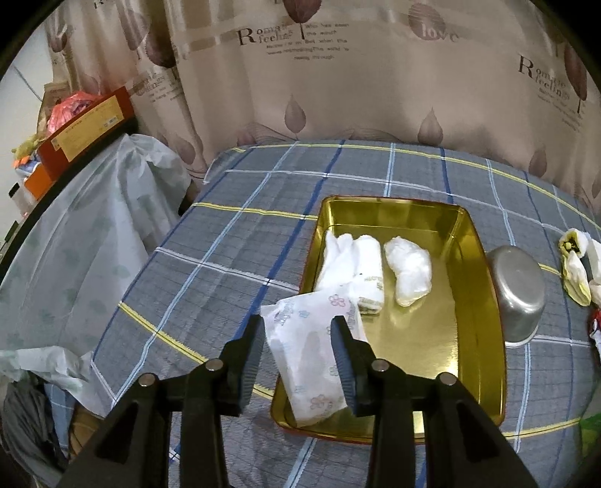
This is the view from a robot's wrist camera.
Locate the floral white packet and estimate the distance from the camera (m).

x=311, y=353, 0.150 m

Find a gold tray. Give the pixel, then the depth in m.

x=484, y=300, 0.157 m

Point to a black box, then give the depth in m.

Black box not found

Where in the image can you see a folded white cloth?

x=357, y=262

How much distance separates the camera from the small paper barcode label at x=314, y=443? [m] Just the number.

No small paper barcode label in view

